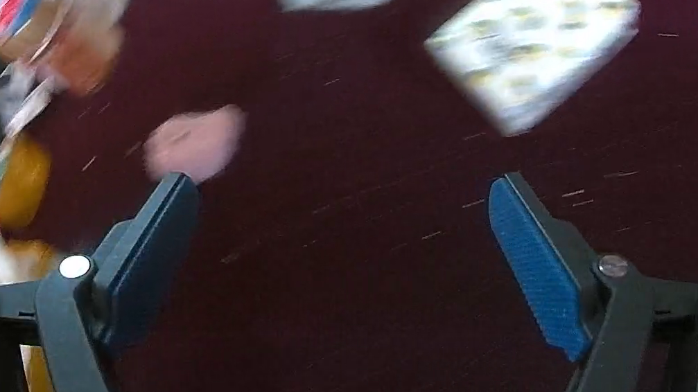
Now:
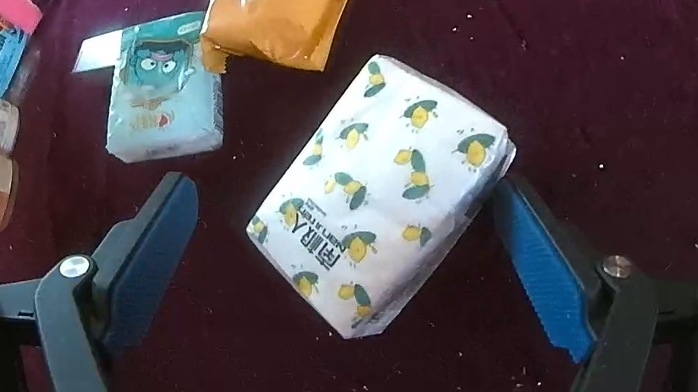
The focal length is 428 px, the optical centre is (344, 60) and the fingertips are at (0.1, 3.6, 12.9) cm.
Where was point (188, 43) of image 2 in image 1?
out of view
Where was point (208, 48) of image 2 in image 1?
out of view
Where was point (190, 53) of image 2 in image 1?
out of view
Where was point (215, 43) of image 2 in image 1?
out of view
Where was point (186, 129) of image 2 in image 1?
out of view
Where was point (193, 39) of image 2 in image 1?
out of view
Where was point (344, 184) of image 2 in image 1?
[521, 15]
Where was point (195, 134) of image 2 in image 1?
out of view
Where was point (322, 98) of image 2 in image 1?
out of view
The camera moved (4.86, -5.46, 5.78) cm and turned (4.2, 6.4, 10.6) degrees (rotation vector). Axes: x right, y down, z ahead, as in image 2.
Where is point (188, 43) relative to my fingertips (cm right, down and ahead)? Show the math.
Same point in image 1: out of view, so can't triangulate
Depth by eye ≈ 20.7 cm
Right of the camera ≈ -7.9 cm
Down from the camera ≈ -0.9 cm
Offset = (right, down, depth) - fingertips = (-7.9, -0.9, 20.7) - (0.1, 3.6, 12.9) = (-8.0, -4.5, 7.8) cm
If I closed now, would that point be between the fingertips? no
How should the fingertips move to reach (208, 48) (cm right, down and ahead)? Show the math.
Same point in image 1: out of view, so can't triangulate
Depth by eye ≈ 19.1 cm
Right of the camera ≈ -6.3 cm
Down from the camera ≈ -0.5 cm
Offset = (right, down, depth) - fingertips = (-6.3, -0.5, 19.1) - (0.1, 3.6, 12.9) = (-6.4, -4.1, 6.2) cm
If I closed now, would that point be between the fingertips? no
